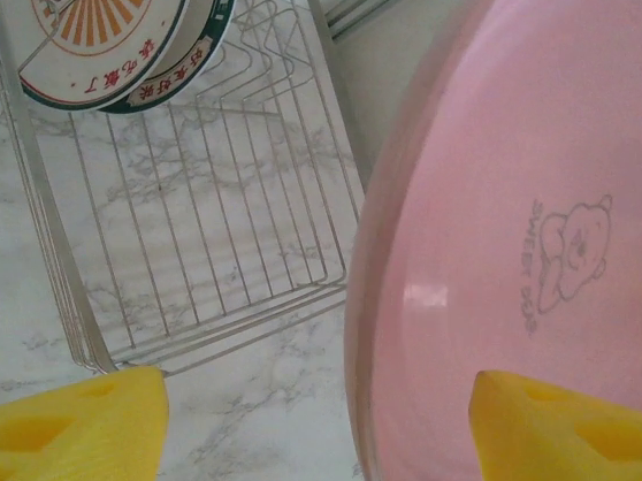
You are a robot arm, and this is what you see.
Give the 3D distance separating the surface at x=409, y=39 and the surface at x=154, y=231.
A: 0.318 m B: 0.464 m
B
Please compute the straight-line distance between the surface at x=320, y=476 and the surface at x=145, y=145.
A: 0.373 m B: 3.895 m C: 1.782 m D: 0.815 m
A
Distance, the surface at x=617, y=22 to the surface at x=559, y=96?
A: 0.101 m B: 0.024 m C: 0.049 m
B
Camera distance of the surface at x=320, y=476?
A: 0.952 m B: 0.463 m C: 0.225 m
B
For the surface at x=409, y=39 and the surface at x=559, y=96, whose distance to the camera is larger?
A: the surface at x=409, y=39 B: the surface at x=559, y=96
A
Looking at this photo, what's the depth of the surface at x=617, y=22?
A: 0.118 m B: 0.227 m
A
Estimate the camera's range to the surface at x=70, y=432.
A: 0.030 m B: 0.065 m
B
